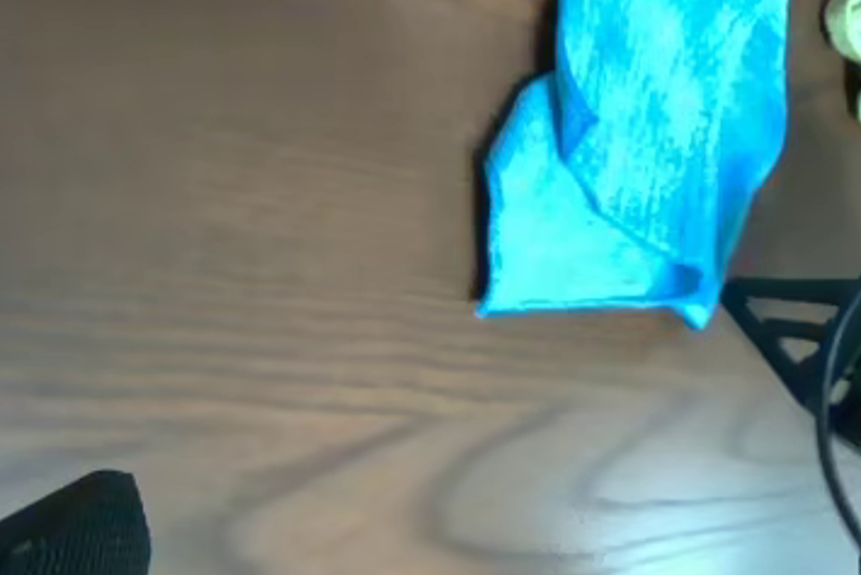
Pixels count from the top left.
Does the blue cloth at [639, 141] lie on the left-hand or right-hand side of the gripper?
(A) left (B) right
(B) right
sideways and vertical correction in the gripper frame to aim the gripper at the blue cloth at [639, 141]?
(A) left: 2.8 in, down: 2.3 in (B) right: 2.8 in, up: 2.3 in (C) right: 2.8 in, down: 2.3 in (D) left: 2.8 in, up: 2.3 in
(C) right: 2.8 in, down: 2.3 in
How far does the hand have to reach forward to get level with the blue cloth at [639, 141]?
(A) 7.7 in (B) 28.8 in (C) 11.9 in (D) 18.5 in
(C) 11.9 in
